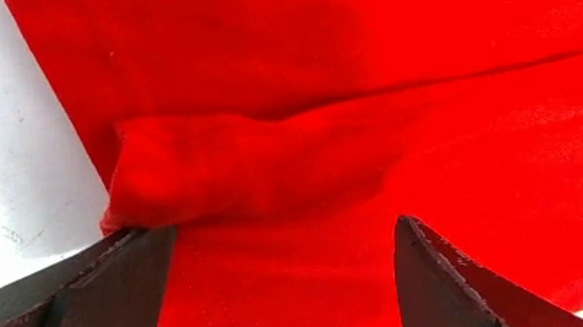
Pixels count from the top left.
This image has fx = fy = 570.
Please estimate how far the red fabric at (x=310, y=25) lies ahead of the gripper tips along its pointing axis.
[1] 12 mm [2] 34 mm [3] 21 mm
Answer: 2
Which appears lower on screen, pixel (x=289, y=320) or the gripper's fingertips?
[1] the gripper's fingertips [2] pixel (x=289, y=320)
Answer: 2
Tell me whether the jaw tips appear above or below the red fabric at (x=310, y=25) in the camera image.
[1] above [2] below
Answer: 2
